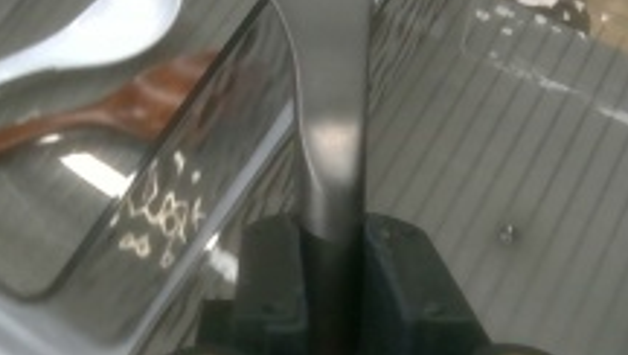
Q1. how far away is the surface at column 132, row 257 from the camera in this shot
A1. 21.2 centimetres

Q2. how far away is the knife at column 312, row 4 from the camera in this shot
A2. 8.5 centimetres

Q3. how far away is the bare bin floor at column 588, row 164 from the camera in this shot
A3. 27.6 centimetres

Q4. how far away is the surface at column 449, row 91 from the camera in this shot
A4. 29.1 centimetres

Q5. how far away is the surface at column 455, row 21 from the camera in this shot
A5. 30.7 centimetres

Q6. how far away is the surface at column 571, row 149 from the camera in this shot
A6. 27.8 centimetres

